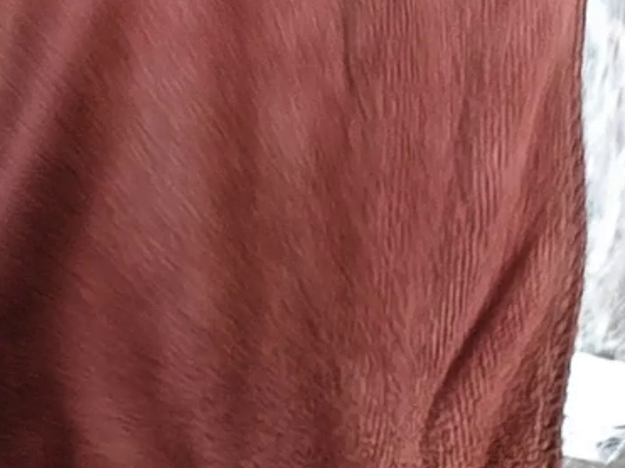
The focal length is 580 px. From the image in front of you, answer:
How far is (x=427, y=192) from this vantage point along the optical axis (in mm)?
121

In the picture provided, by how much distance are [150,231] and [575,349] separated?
0.10m

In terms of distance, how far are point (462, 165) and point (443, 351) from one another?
40mm

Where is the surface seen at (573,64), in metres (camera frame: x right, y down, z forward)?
(0.061, -0.040, 0.123)

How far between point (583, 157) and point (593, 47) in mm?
28

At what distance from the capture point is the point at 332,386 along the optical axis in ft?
0.40

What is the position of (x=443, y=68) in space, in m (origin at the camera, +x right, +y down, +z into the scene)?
(0.028, -0.036, 0.120)

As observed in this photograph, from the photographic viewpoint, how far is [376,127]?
12.0 cm

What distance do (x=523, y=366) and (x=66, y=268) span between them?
0.348 ft

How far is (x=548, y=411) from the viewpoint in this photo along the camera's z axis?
0.12m

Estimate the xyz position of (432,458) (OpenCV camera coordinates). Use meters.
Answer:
(0.027, 0.050, 0.120)

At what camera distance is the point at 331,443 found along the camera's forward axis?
12.1 centimetres

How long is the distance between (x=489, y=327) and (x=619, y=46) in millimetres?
77

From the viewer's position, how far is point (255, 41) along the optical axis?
4.75 inches

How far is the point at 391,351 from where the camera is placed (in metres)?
0.12

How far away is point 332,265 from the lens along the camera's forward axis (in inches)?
4.80

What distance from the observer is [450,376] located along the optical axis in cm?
12.1
